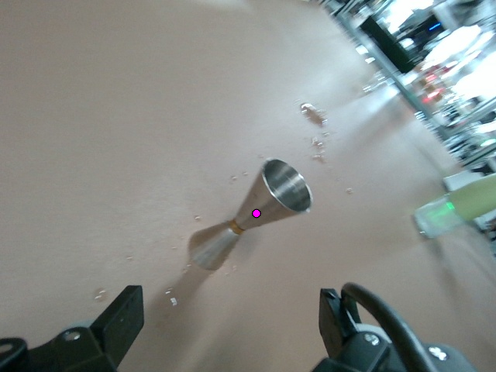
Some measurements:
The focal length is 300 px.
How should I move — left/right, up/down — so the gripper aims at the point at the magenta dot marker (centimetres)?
Right by 1.5cm and up by 3.9cm
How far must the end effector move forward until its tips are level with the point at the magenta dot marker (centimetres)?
~6.5cm
